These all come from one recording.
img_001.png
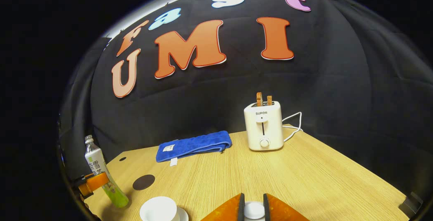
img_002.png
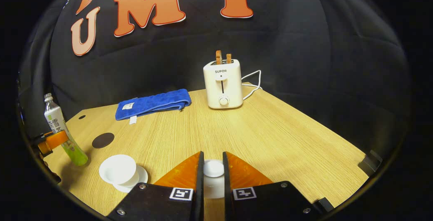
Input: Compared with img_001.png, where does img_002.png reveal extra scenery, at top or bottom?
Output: Bottom
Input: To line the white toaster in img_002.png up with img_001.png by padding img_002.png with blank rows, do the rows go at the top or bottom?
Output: Top
